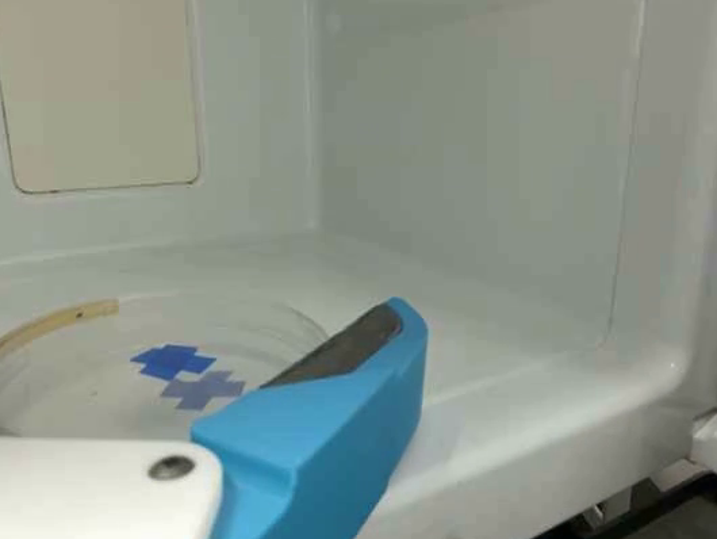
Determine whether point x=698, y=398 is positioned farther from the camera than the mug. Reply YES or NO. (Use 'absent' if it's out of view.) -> absent
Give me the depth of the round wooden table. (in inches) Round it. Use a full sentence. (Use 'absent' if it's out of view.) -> absent
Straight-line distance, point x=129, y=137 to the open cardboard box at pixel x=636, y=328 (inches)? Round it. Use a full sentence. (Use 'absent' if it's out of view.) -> absent
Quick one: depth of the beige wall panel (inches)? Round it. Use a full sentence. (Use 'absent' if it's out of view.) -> The z-distance from the camera to the beige wall panel is 13 inches.
